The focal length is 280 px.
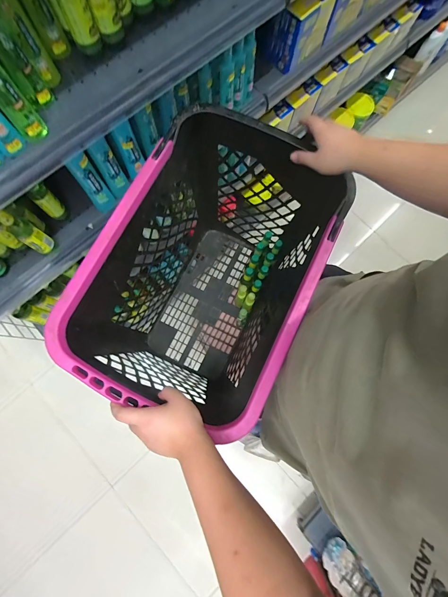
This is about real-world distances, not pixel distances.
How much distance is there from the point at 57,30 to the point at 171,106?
218 millimetres

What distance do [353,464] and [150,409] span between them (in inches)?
11.39

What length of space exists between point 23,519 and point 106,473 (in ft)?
1.81

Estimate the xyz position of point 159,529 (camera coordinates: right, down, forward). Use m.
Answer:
(-0.284, 1.023, 1.257)

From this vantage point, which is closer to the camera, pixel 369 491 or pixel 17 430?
pixel 369 491

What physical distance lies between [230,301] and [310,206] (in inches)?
15.36

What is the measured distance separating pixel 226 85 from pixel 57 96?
36.3 cm

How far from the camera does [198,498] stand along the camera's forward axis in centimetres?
33.5

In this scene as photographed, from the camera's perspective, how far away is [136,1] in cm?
44.3

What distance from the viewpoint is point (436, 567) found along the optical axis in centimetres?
15.5

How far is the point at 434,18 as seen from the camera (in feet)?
4.03

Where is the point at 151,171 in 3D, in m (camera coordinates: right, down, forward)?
(-0.133, -0.233, 0.520)

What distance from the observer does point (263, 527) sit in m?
0.32

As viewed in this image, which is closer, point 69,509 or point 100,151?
point 100,151

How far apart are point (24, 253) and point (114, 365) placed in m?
0.34

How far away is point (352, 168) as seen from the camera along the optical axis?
468 mm

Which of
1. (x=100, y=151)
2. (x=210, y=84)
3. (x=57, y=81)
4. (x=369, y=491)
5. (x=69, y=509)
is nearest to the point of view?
(x=369, y=491)

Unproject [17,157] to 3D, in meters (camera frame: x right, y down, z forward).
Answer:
(-0.311, -0.212, 0.426)

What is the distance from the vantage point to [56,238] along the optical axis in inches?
25.62

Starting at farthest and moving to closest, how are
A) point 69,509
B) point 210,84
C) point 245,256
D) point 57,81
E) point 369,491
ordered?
1. point 69,509
2. point 245,256
3. point 210,84
4. point 57,81
5. point 369,491

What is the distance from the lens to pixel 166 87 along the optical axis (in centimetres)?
52.0

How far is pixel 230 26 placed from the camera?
1.654 ft
